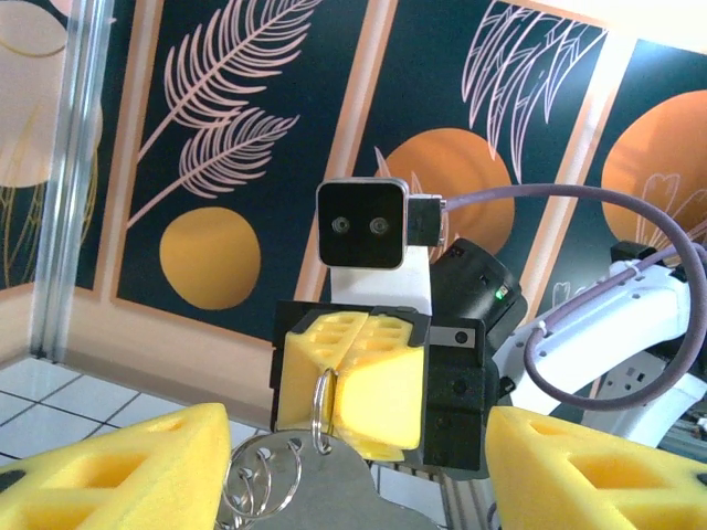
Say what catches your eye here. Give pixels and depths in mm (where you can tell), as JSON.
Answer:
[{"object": "flat metal tag", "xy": [333, 490], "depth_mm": 117}, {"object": "keyring", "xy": [320, 411]}]

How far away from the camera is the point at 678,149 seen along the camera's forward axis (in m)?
0.654

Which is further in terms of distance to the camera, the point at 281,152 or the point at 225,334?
the point at 225,334

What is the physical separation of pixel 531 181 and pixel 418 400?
62.2 centimetres

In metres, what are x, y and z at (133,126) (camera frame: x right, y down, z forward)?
(-0.357, -0.231, 0.710)

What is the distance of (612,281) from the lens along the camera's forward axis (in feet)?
1.159

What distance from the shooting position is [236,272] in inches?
29.37

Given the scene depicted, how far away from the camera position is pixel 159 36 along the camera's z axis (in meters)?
0.679

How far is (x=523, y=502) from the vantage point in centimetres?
7.5

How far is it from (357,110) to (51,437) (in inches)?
24.48

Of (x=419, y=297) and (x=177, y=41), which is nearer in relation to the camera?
(x=419, y=297)

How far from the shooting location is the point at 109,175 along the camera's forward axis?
729mm

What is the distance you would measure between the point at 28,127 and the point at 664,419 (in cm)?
86.0

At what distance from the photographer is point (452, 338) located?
0.207m

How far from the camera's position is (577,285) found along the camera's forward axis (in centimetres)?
70.5

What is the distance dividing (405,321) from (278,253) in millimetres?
578

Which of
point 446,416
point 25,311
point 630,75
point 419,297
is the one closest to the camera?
point 446,416

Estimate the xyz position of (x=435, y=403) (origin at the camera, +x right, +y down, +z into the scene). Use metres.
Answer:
(0.038, 0.061, 0.197)
